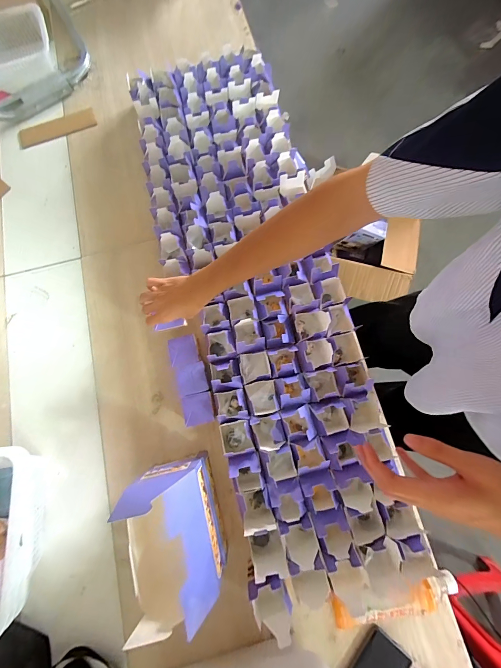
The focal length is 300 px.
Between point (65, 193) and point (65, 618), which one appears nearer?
point (65, 618)

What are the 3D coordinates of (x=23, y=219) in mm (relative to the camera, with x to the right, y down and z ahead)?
(-620, -312, 721)

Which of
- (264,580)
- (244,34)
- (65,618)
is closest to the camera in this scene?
(264,580)

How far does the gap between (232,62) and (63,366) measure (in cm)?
88.0

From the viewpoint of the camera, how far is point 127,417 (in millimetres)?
643

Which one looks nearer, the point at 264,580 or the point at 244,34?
the point at 264,580

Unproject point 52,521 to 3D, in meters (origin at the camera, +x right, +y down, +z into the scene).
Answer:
(-0.418, 0.385, 0.633)

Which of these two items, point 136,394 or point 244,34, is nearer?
point 136,394

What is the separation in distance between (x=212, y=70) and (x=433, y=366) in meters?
0.847

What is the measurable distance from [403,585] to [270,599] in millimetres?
231

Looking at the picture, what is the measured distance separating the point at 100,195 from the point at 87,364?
1.451ft

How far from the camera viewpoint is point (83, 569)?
0.630m

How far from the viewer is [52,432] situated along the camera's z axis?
65.3 centimetres

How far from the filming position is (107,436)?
0.630m

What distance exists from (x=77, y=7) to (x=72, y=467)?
1.353 meters

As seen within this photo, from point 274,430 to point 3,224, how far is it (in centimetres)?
86.5

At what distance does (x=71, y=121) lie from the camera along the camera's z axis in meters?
0.767

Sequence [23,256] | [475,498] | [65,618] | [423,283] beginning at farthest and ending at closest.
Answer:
[423,283], [23,256], [65,618], [475,498]

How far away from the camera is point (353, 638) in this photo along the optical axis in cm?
62.4

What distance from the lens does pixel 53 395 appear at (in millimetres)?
663

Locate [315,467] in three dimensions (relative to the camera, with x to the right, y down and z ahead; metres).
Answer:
(0.113, 0.237, 0.588)

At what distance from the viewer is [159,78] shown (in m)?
0.710

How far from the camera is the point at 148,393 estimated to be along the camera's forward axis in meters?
0.659
